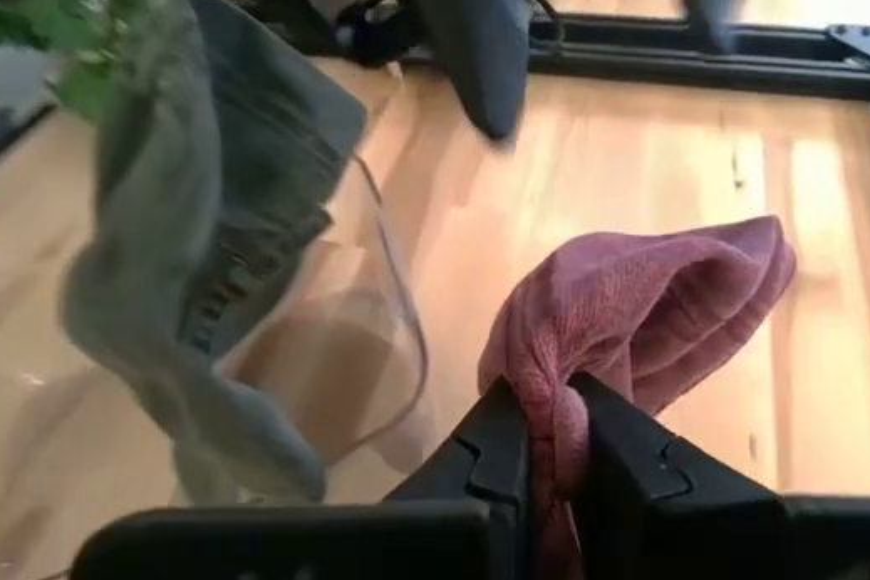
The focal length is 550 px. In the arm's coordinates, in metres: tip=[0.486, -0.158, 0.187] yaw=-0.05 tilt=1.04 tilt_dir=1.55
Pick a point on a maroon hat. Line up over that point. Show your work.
Maroon hat: pixel (543, 371)
Where the gripper would land: (549, 390)
Gap right in the picture ≈ -0.002 m
Gap up in the picture ≈ -0.007 m (measured parallel to the ground, though from here the point appears above the landing spot)
Picture right, in the arm's axes = (cos(yaw), sin(yaw)) = (cos(-0.05), sin(-0.05)) = (0.999, -0.050)
Picture up, in the arm's axes = (-sin(yaw), cos(yaw)) = (0.050, 0.999)
Move = gap right × picture right + gap up × picture up = -0.002 × (0.999, -0.050) + (-0.007) × (0.050, 0.999) = (-0.002, -0.007) m
New position = tip + move = (0.486, -0.158) + (-0.002, -0.007) = (0.484, -0.165) m
Length of the move = √((-0.002)² + (-0.007)²) = 0.007 m
Lined up before moving (within 0.02 m)? 0.007 < 0.02, so yes
